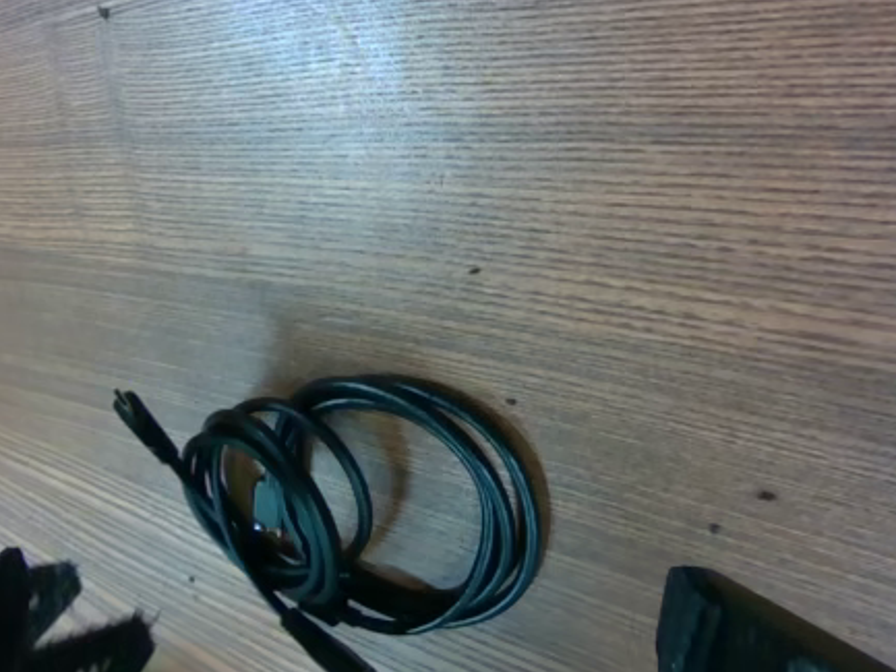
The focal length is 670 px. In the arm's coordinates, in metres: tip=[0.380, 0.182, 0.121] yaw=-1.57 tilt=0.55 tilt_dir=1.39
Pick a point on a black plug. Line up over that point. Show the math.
Black plug: pixel (334, 656)
Spot straight below the gripper: (583, 344)
Gap right in the image: about -0.080 m
Gap up in the image: about -0.146 m
Image right, in the arm's axes = (cos(yaw), sin(yaw)) = (cos(-1.57), sin(-1.57)) = (0.001, -1.000)
Image up, in the arm's axes = (-sin(yaw), cos(yaw)) = (1.000, 0.001)
Move = gap right * image right + gap up * image up = -0.080 * (0.001, -1.000) + (-0.146) * (1.000, 0.001) = (-0.146, 0.080) m
New position = tip + move = (0.380, 0.182) + (-0.146, 0.080) = (0.234, 0.262) m
Distance to move = sqrt((-0.146)^2 + 0.080^2) = 0.166 m
Lined up already (within 0.02 m)? 0.166 >= 0.02, so no
